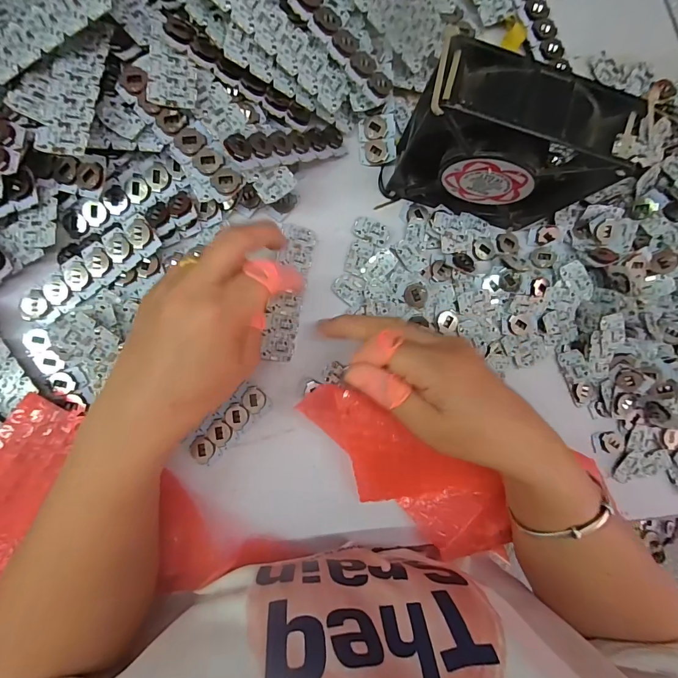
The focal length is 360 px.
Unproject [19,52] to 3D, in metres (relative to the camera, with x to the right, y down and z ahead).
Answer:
(-0.202, -0.181, 0.230)

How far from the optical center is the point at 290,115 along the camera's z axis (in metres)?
0.270

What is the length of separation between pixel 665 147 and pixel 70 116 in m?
0.457

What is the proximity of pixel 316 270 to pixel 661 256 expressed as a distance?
281 millimetres

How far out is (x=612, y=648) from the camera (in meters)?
0.250

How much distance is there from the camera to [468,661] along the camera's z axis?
180 mm

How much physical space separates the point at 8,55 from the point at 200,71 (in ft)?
0.382

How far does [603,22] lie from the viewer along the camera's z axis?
318 millimetres

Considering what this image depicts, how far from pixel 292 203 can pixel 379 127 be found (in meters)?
0.092

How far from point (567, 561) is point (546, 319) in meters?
0.181

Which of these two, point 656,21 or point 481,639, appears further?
point 656,21

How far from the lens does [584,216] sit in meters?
0.310

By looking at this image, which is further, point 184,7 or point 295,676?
point 184,7

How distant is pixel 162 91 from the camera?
9.21 inches

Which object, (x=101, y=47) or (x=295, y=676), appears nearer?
(x=295, y=676)

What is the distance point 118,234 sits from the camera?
0.263m

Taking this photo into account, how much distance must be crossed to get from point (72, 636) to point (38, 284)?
0.228 m

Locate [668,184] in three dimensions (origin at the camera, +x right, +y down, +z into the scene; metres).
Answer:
(0.280, -0.131, 0.309)

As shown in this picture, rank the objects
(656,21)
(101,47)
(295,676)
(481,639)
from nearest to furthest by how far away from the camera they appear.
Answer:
(295,676) < (481,639) < (101,47) < (656,21)

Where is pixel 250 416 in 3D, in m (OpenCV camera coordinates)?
(-0.070, 0.061, 0.287)

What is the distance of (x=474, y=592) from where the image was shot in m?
0.220

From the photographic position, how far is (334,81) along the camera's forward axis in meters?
0.272

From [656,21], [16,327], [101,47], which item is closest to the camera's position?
[101,47]
